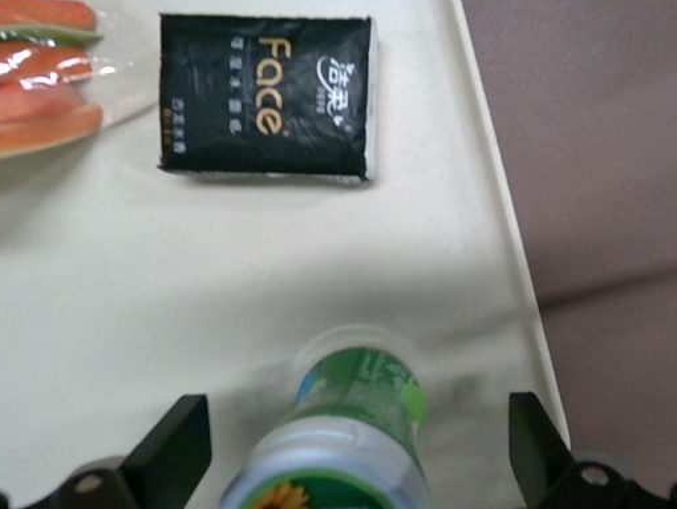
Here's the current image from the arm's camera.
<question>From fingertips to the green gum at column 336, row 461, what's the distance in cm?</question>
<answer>approx 3.4 cm</answer>
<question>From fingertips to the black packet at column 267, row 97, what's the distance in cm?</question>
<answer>approx 10.1 cm</answer>
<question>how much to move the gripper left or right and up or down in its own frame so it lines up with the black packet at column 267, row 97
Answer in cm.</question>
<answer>left 3.3 cm; up 9.2 cm</answer>
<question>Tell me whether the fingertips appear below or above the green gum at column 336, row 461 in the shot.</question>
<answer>above</answer>
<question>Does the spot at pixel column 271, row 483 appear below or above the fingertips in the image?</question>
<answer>below</answer>
